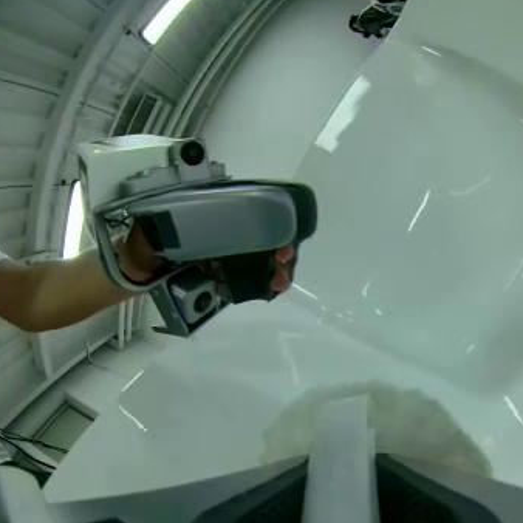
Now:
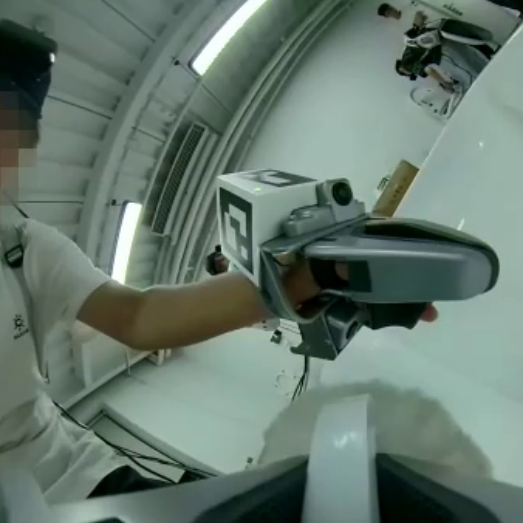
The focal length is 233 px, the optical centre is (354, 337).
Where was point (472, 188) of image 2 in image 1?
[392, 135]
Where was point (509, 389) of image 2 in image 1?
[430, 363]
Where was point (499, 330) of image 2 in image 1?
[417, 295]
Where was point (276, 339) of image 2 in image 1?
hidden
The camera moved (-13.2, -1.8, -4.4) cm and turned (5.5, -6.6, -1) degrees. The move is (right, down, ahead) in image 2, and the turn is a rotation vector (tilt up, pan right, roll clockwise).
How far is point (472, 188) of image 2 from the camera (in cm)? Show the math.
In image 1: (392, 135)
Lens distortion: too large to triangulate
Depth ≈ 41.2 cm
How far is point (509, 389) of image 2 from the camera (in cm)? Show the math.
In image 1: (430, 363)
Lens distortion: too large to triangulate
Depth ≈ 39.5 cm
